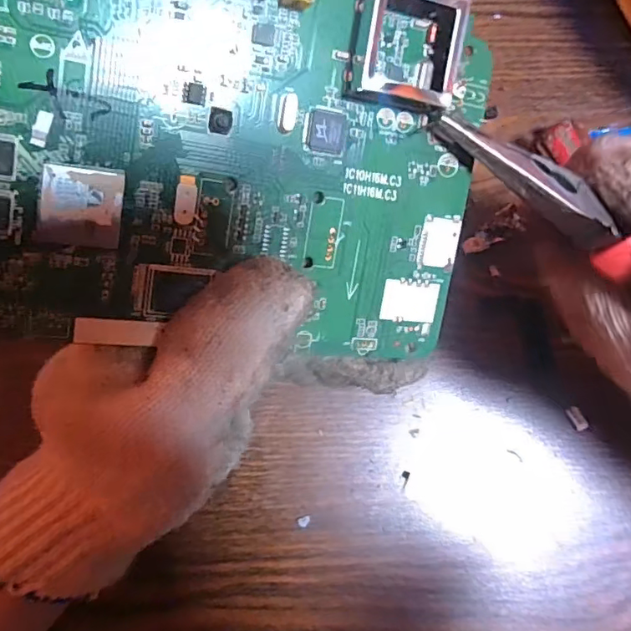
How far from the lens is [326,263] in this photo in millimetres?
153

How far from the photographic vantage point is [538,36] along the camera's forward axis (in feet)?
0.956

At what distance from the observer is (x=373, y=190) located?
15.2 centimetres

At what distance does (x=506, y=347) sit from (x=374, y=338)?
125 mm

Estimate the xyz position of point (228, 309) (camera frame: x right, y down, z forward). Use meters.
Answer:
(-0.022, -0.002, 0.129)

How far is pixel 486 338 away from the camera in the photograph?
267 millimetres

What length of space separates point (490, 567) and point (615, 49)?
0.276 meters

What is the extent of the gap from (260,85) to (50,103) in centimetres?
5.3

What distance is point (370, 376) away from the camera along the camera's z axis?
163 millimetres

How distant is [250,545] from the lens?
0.245 m

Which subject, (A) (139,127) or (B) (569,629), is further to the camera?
(B) (569,629)

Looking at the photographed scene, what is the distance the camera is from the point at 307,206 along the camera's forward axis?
5.73 inches

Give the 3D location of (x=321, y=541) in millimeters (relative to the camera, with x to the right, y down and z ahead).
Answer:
(1, 101, 247)

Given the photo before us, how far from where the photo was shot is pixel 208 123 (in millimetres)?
128

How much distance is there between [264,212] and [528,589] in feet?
0.708

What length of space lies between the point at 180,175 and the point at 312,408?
151mm

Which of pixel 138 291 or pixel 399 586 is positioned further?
pixel 399 586

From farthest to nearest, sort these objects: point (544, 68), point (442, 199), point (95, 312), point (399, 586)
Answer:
point (544, 68)
point (399, 586)
point (442, 199)
point (95, 312)

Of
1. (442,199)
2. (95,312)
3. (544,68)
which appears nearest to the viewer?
(95,312)

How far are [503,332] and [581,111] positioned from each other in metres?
0.129

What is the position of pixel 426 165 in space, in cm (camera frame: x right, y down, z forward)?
(3.3, -4.6, 15.7)

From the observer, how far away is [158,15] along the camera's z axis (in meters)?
0.117

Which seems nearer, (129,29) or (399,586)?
(129,29)
